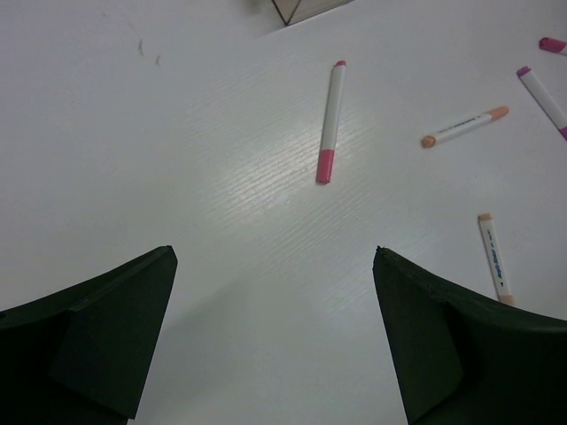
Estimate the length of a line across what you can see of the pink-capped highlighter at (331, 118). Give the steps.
Physical size ≈ 12.3 cm
Edge pixels: (322, 183), (340, 61)
Size in the image = √((340 − 322)² + (183 − 61)²) = 123 px
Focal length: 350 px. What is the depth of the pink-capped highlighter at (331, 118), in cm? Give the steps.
Distance = focal length × physical size / size in the image = 350 × 12.3 / 123 = 35.0 cm
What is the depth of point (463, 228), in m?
0.376
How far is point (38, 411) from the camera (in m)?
0.072
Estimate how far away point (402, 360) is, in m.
0.114
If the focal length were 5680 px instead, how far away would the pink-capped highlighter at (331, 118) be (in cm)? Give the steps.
Distance = focal length × physical size / size in the image = 5680 × 12.3 / 123 = 568.0 cm
